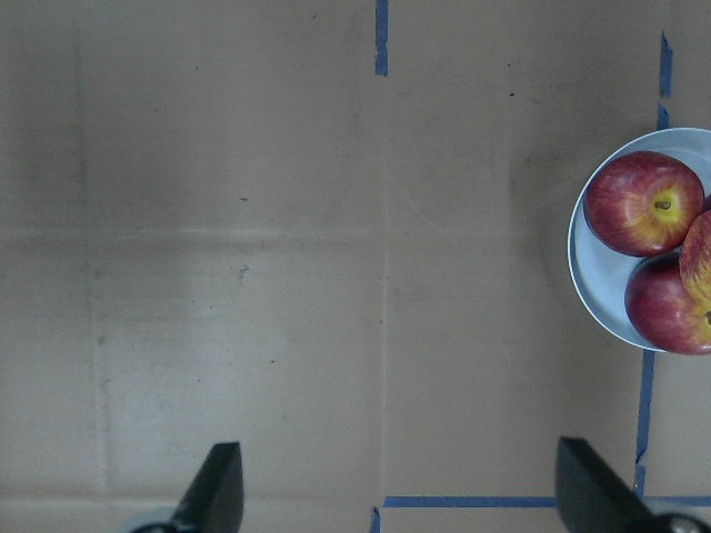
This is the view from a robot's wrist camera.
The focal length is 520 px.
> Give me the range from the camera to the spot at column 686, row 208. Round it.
0.37 m or so.
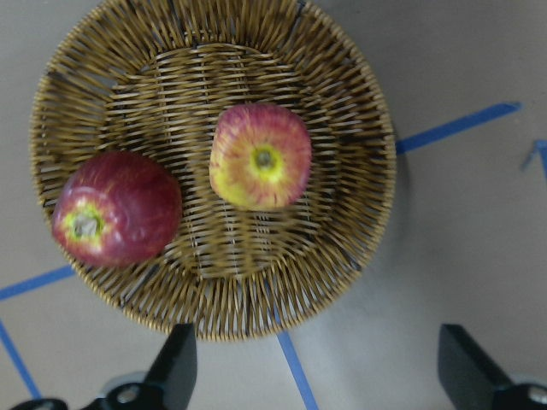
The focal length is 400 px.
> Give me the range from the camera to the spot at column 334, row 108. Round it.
0.29 m or so.
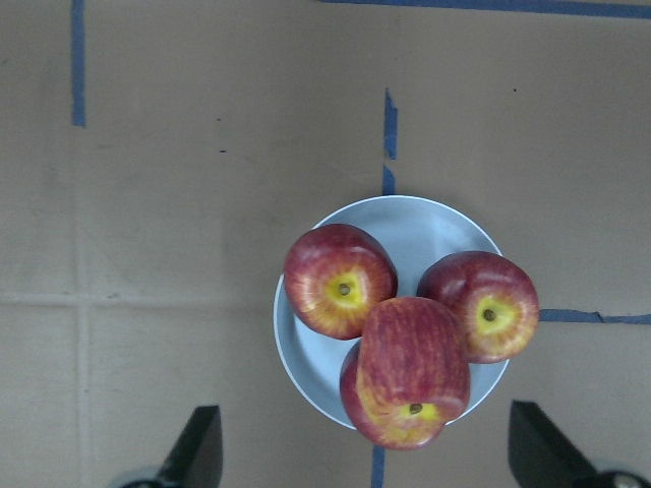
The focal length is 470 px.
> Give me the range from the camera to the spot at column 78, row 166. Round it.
0.36 m or so.
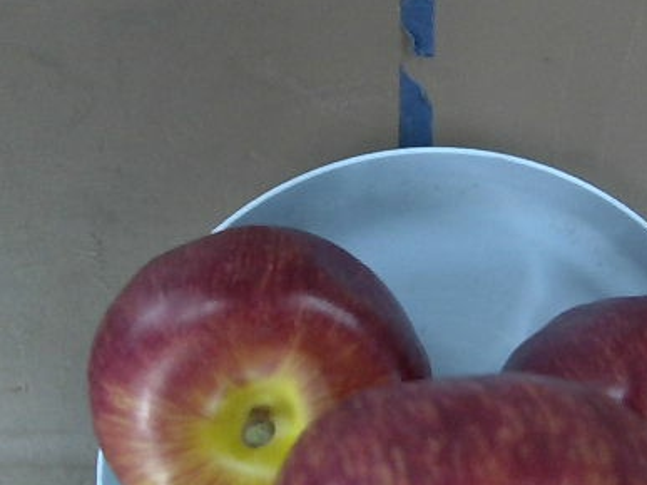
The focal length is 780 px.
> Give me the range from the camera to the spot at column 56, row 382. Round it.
0.23 m or so.
